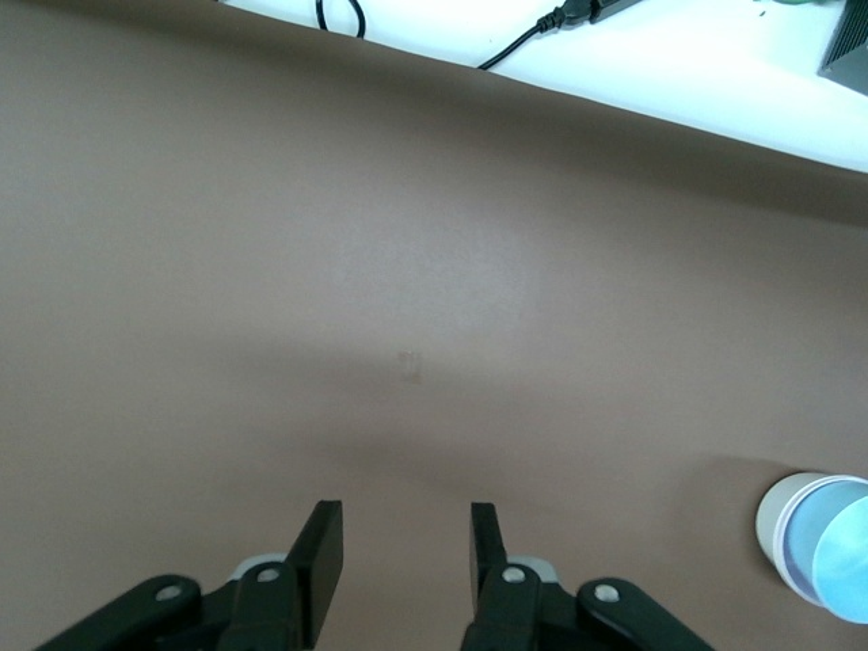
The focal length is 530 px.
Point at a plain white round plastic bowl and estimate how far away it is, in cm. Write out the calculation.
Location: (811, 516)
Opposite edges: (811, 474), (811, 602)
Apparent size = 602 - 474 = 128 px
True size: about 11.0 cm
Distance = focal length * true size / apparent size = 530 * 11.0 / 128 = 45.5 cm
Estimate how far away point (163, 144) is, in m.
0.472
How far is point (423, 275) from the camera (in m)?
0.486
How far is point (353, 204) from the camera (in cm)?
48.0
